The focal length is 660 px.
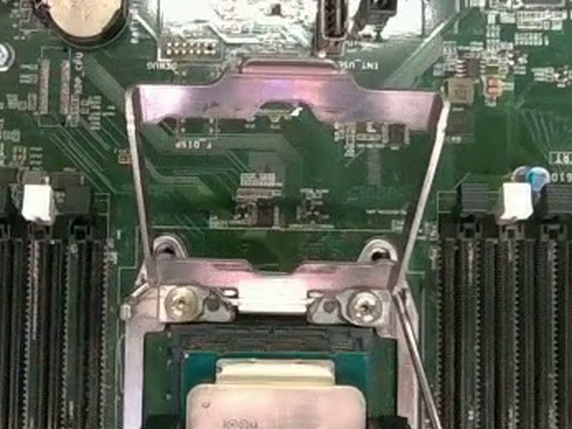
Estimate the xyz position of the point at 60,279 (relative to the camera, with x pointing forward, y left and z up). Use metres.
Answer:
(0.167, 0.059, -0.017)

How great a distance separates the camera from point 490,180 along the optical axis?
17.7cm

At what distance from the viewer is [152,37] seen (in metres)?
0.172

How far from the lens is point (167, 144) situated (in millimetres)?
172

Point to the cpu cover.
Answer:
[281,94]

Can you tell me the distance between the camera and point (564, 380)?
172mm

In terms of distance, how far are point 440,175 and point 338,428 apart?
69mm

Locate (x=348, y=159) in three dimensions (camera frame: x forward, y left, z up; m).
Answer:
(0.175, -0.016, 0.015)

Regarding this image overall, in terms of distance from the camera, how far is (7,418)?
0.544 ft

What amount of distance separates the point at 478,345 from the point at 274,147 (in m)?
0.073

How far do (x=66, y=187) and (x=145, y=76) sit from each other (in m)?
0.038

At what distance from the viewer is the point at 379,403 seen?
171 mm

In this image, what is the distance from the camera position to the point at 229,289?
16.6cm

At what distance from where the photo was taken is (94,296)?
0.168 meters
